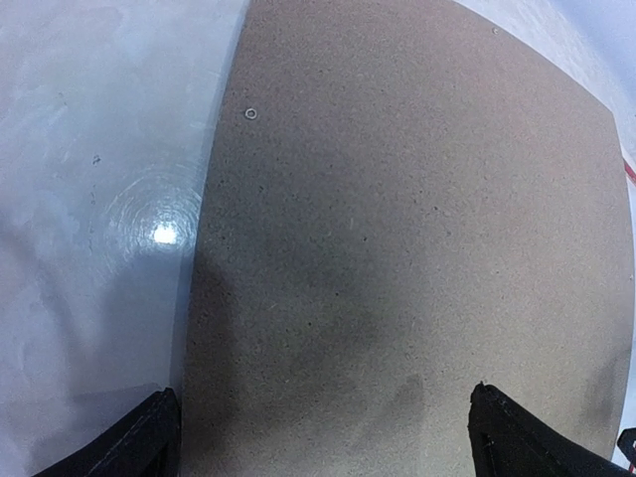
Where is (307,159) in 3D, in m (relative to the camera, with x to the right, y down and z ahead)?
(-0.004, -0.028, 0.122)

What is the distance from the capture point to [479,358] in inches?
5.42

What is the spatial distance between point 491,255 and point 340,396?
9.2cm

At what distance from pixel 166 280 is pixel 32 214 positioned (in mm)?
50

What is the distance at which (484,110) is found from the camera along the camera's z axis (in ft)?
0.546

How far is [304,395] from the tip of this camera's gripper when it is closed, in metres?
0.015

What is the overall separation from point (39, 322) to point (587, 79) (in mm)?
475

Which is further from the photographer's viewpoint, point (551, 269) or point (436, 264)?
point (551, 269)

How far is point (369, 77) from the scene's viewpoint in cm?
13.9

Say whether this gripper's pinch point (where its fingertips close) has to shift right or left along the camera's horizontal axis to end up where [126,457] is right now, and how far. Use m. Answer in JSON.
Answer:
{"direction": "left", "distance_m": 0.046}

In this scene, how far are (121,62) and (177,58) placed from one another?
21mm

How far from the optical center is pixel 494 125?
0.167m

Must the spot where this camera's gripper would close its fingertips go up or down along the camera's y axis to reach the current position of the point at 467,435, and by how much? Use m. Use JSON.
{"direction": "down", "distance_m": 0.038}

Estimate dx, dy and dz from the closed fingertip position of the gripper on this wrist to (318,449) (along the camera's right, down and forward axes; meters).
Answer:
(-0.001, 0.022, 0.012)

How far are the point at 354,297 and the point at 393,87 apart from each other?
0.302 ft

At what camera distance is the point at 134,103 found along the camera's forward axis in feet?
0.329

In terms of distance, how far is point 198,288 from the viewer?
102 millimetres

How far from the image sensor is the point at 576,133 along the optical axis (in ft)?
0.700

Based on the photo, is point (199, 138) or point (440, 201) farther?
point (440, 201)

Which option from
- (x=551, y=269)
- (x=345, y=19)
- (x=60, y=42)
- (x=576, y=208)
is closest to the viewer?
(x=60, y=42)

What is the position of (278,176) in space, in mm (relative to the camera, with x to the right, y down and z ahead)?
(-14, -21, 118)

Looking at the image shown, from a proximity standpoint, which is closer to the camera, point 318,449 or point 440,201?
point 318,449

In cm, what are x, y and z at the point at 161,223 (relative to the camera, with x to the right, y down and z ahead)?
(-4.8, -0.5, 10.1)

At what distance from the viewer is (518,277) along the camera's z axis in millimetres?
153

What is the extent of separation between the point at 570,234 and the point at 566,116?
0.337 feet

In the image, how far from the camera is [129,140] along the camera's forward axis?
0.324 ft

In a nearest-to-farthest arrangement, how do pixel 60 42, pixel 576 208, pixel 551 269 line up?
pixel 60 42, pixel 551 269, pixel 576 208
